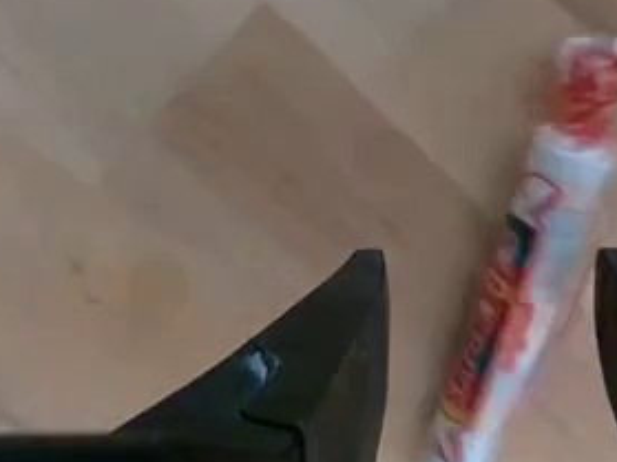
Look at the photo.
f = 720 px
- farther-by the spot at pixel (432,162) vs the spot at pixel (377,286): 1.0 inches
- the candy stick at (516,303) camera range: 4.5 inches
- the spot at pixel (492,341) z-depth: 4.6 inches
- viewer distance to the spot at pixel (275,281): 5.1 inches
